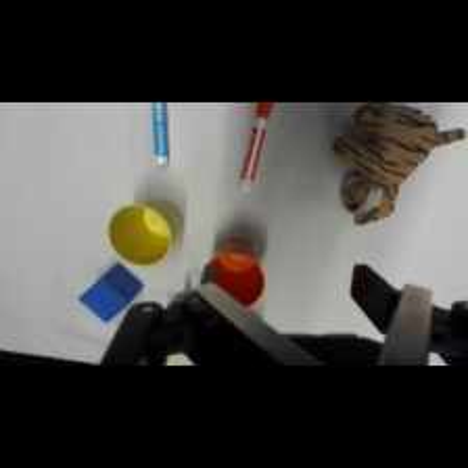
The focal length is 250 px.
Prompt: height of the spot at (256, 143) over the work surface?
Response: ~1.6 centimeters

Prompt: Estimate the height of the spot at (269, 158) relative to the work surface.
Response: ~0.0 centimeters

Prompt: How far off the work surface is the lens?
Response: ~35.9 centimeters

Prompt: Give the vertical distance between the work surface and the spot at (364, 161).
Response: ~5.0 centimeters

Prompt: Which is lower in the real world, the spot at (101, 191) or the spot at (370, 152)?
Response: the spot at (101, 191)

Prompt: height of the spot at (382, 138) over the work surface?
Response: ~5.9 centimeters

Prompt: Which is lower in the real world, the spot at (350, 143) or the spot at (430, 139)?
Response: the spot at (350, 143)

